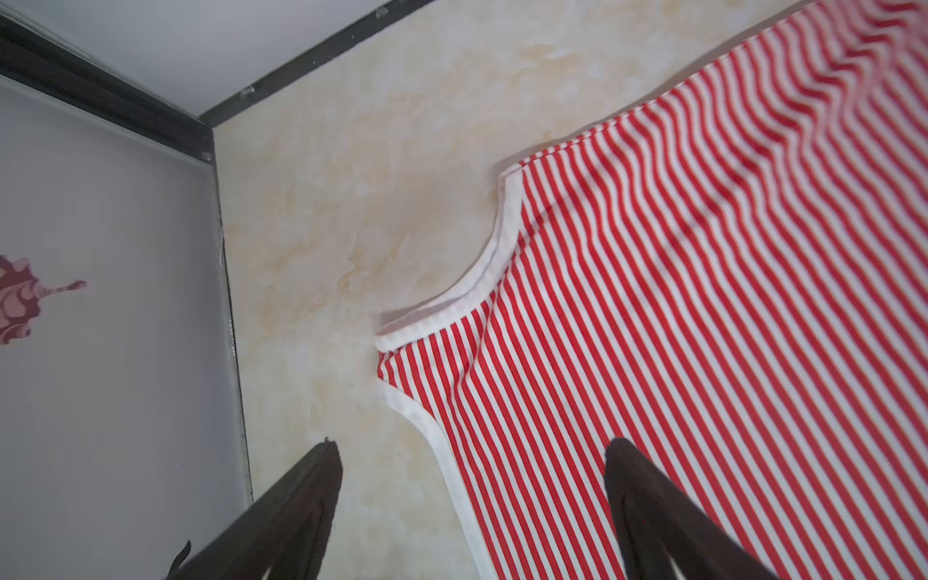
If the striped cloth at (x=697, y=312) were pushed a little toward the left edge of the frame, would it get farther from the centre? No
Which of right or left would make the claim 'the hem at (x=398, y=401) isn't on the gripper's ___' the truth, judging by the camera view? Right
